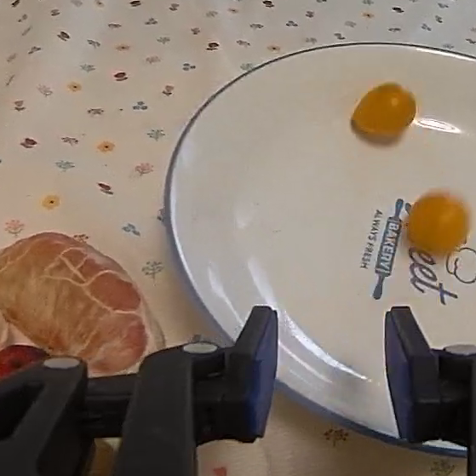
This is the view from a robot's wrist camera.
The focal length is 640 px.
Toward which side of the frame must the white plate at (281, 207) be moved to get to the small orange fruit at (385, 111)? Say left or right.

right

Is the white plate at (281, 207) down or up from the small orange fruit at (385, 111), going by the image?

down

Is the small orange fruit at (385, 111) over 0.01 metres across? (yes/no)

yes

